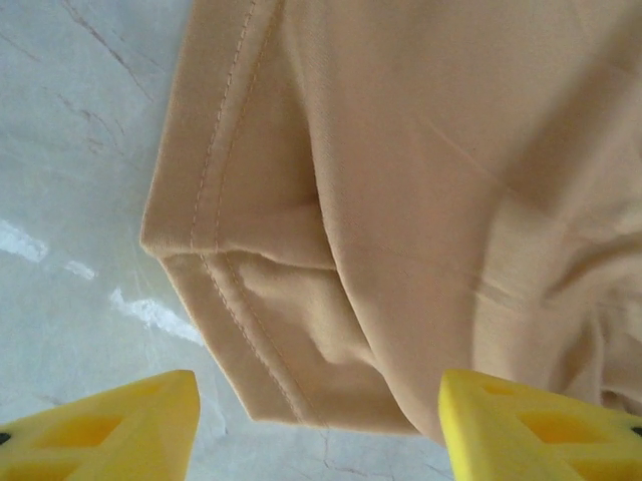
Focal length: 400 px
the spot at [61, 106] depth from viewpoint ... 9 cm
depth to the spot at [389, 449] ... 16 cm
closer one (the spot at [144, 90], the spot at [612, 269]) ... The spot at [144, 90]
